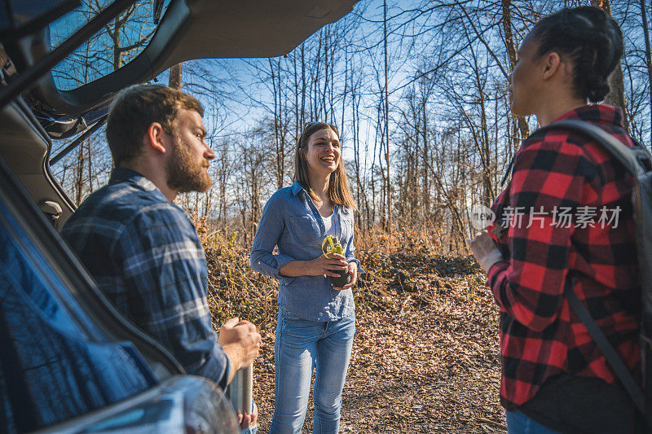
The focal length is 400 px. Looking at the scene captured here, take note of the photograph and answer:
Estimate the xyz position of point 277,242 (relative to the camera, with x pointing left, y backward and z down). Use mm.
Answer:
(323, -2672, 169)

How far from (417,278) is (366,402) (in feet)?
15.4

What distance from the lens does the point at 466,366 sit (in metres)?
5.44

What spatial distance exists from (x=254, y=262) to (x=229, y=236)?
523 centimetres

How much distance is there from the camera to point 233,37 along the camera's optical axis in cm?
151

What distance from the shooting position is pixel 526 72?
1495mm

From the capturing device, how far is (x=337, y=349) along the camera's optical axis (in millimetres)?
2531

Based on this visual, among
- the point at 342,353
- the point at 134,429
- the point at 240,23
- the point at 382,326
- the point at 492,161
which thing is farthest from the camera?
the point at 492,161

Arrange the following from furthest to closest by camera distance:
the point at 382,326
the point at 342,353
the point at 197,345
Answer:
1. the point at 382,326
2. the point at 342,353
3. the point at 197,345

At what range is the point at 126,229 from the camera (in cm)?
113

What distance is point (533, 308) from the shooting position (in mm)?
1227

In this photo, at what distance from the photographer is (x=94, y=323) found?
88cm

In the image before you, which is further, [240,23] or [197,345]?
[240,23]

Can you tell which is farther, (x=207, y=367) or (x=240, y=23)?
(x=240, y=23)

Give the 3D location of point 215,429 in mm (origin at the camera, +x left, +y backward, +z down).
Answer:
(208, -754, 401)

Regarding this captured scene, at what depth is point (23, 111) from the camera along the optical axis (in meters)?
1.09

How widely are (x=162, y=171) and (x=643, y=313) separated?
1.60 metres

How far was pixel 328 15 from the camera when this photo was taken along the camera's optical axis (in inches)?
57.2

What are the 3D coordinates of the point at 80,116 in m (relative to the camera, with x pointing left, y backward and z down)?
(0.99, -1.61, -0.41)

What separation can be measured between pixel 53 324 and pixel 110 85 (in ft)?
3.56

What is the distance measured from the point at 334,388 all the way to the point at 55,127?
2.04 meters

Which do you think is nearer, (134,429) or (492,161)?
(134,429)

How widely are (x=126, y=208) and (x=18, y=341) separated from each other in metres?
0.43
